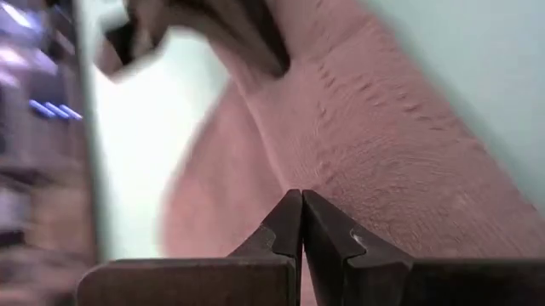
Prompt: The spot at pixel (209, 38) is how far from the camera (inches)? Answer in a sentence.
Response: The range from the camera to the spot at pixel (209, 38) is 7 in.

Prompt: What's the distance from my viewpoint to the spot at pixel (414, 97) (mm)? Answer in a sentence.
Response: The camera is separated from the spot at pixel (414, 97) by 123 mm.

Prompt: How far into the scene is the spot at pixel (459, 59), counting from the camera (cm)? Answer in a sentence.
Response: The spot at pixel (459, 59) sits 13 cm from the camera.

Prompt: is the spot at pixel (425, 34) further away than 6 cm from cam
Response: yep

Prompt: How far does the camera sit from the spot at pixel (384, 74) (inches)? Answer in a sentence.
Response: The spot at pixel (384, 74) has a depth from the camera of 5 in.

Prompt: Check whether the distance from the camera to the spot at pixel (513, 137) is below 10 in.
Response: yep

